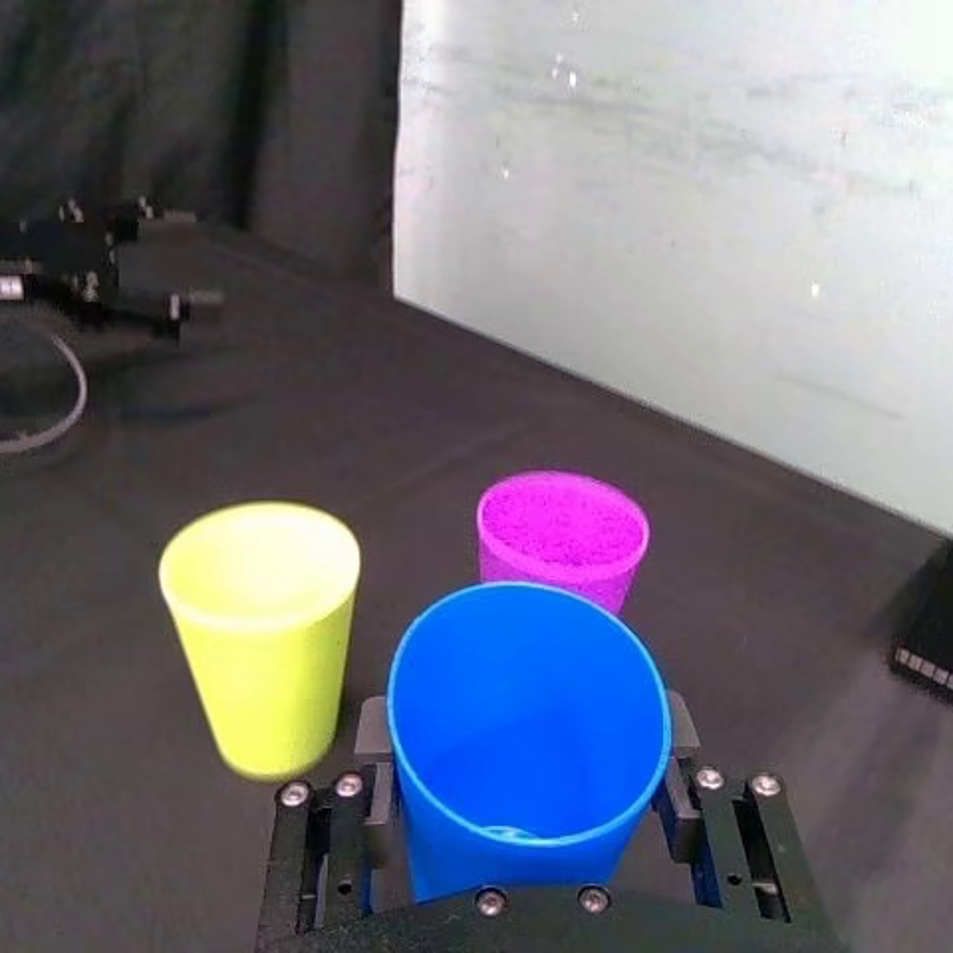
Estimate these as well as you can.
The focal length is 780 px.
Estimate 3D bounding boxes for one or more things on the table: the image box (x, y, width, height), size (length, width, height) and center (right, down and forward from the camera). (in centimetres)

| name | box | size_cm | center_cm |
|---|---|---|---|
| yellow cup | [159, 502, 200, 276] | [6.3, 6.1, 8.4] | [-7.3, 6.3, 27.5] |

